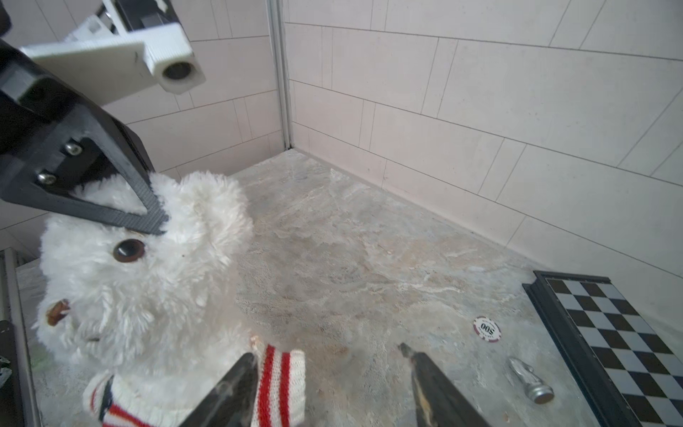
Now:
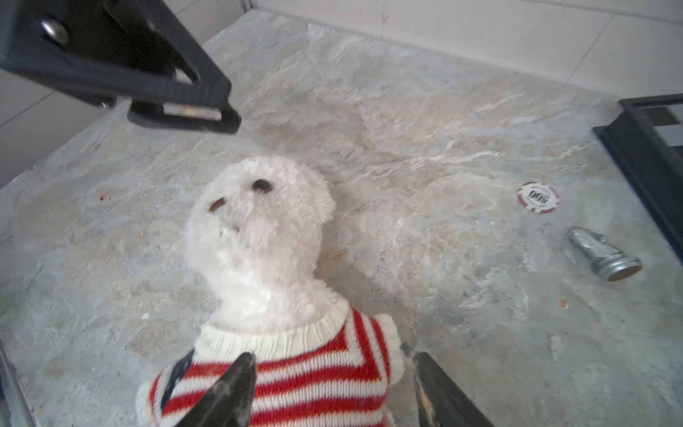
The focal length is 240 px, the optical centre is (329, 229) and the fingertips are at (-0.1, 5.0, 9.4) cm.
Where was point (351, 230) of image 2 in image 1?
[352, 332]
